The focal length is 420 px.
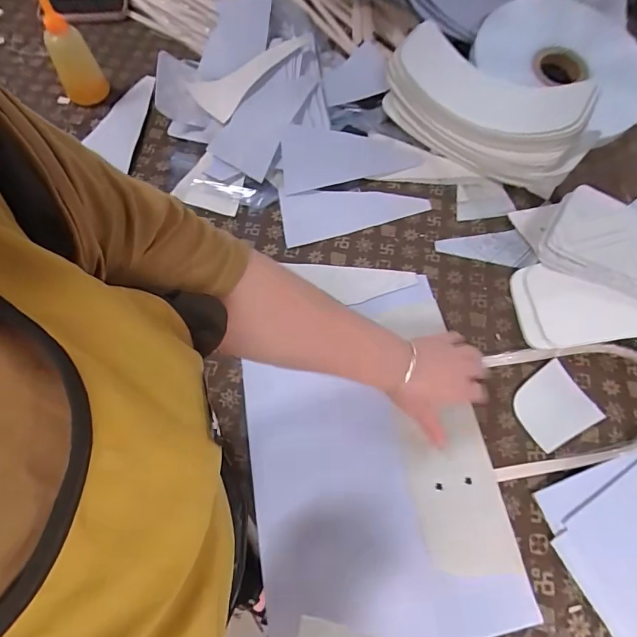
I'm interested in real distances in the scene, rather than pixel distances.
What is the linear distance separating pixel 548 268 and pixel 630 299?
9.8cm

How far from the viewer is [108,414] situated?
17.6 cm

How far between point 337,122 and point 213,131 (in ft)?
0.69

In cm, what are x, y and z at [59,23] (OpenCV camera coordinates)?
(-38.6, -43.9, 62.7)

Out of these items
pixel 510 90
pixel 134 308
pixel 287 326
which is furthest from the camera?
pixel 510 90

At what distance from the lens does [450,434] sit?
0.48 metres

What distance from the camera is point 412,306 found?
574 millimetres

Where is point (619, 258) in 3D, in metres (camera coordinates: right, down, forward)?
(0.373, -0.074, 0.521)

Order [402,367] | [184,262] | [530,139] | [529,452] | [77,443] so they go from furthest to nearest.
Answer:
[530,139] → [529,452] → [402,367] → [184,262] → [77,443]

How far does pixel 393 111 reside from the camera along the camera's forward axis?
698mm

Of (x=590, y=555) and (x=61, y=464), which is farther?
(x=590, y=555)

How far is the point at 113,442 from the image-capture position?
174 millimetres

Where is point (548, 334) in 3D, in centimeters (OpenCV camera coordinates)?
(29.3, 2.1, 53.5)

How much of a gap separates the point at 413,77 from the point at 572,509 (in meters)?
0.65

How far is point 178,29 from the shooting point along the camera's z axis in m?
0.78

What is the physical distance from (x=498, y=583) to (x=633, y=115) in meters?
0.73

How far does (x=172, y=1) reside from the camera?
31.65 inches

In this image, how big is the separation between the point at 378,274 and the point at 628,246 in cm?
31.0

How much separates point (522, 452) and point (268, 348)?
33.2 cm

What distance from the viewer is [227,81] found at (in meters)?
0.71

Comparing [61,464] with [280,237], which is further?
[280,237]

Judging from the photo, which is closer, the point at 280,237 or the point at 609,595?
the point at 609,595

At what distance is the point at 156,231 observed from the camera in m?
0.25
